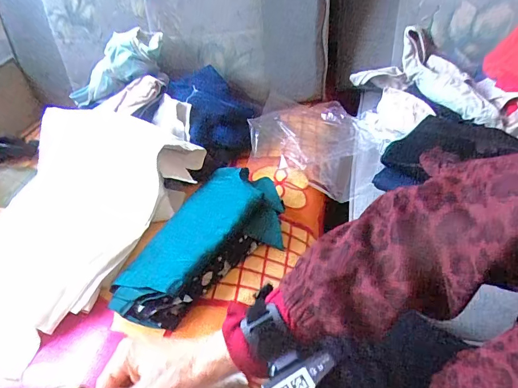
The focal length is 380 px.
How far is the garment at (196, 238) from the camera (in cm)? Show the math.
Edge pixels: (273, 182), (133, 323)
True span: about 29.8 cm
Span in pixels = sqrt((273 - 133)^2 + (323 - 182)^2) = 199 px
Depth = focal length * true span / span in pixels = 380 * 29.8 / 199 = 56.9 cm
